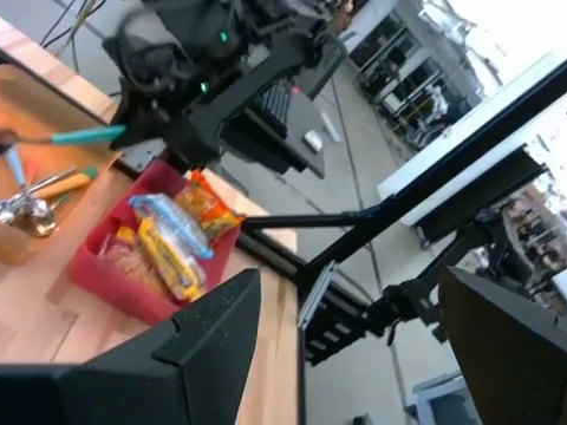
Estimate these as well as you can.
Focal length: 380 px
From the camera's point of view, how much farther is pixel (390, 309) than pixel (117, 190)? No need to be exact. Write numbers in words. Ten inches.
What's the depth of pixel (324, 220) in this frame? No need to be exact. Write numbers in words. Thirty inches.
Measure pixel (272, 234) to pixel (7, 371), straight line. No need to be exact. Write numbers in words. Thirty-four inches.
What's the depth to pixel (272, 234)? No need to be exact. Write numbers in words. Thirty-five inches.
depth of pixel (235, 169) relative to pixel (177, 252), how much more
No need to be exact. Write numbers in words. Eighty-two inches.
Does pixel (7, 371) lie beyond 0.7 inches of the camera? Yes.
